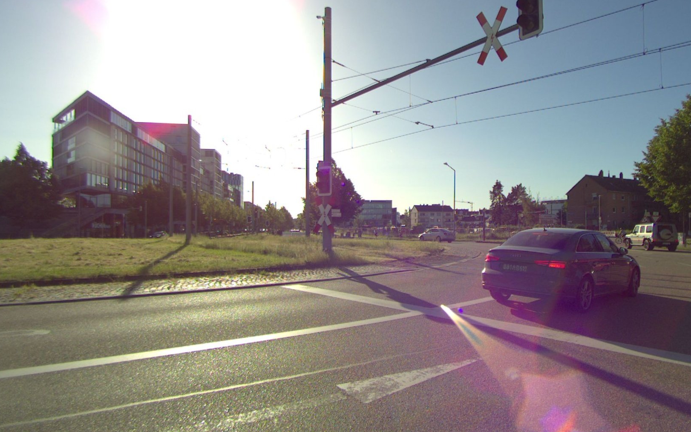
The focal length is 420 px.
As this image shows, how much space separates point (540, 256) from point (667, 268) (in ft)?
33.2

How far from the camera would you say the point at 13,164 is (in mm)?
57433

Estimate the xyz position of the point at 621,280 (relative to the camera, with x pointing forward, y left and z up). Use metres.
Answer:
(8.15, -5.61, -1.25)

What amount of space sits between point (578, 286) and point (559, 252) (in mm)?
765

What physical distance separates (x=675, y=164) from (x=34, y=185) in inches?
2867

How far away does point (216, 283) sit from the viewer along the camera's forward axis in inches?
374

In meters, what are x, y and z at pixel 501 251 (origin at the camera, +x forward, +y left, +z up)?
(6.83, -2.60, -0.57)

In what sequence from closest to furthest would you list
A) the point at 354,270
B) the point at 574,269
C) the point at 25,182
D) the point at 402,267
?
the point at 574,269, the point at 354,270, the point at 402,267, the point at 25,182

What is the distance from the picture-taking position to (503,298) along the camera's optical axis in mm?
8024

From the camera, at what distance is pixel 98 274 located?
33.4 feet

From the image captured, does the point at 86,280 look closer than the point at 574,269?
No

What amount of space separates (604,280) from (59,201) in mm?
70635

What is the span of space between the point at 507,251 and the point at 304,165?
92.2 ft

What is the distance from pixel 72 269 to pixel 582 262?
11.1m

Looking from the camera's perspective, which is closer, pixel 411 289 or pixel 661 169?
pixel 411 289

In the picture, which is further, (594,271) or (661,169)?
(661,169)

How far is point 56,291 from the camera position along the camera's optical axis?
8.47m

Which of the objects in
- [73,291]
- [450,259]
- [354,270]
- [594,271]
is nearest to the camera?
[594,271]

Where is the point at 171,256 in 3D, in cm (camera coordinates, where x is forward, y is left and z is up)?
(1433, 575, -128)

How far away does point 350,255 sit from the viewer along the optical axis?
14.6 metres

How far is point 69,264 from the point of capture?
11.2 meters

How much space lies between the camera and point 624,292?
828 centimetres

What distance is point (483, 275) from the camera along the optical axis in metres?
6.89
